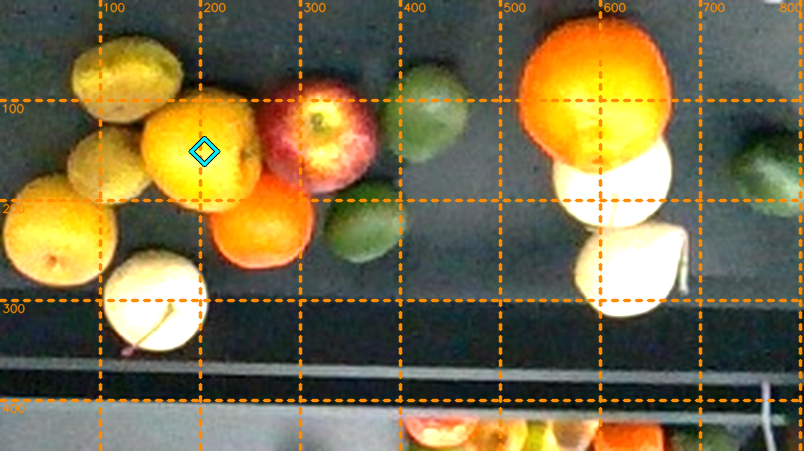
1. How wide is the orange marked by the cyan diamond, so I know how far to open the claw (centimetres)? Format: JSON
{"value_cm": 7.9}
